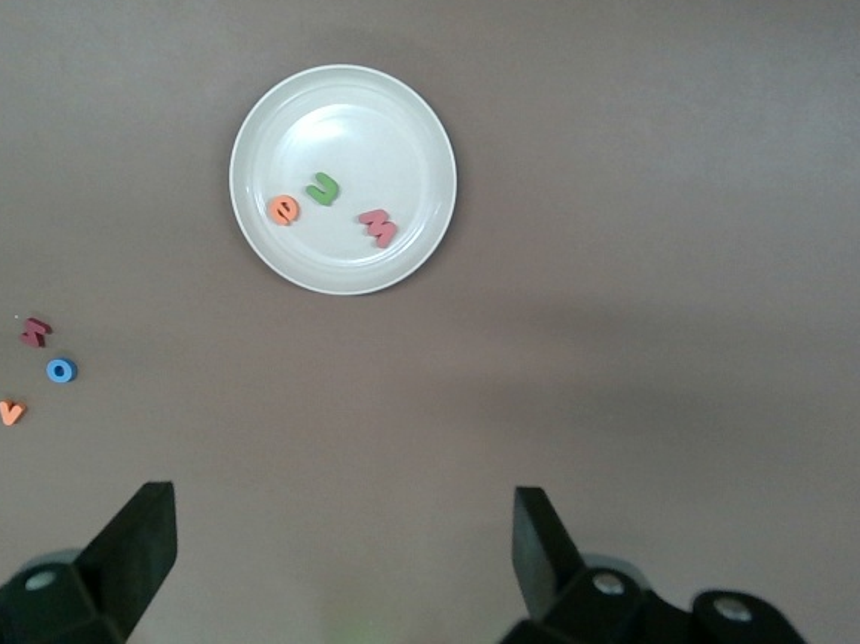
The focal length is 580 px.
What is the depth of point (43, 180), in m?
0.530
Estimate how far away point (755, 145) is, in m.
0.514
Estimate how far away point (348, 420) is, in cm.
57.7
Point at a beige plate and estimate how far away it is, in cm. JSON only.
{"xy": [342, 124], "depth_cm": 51.1}
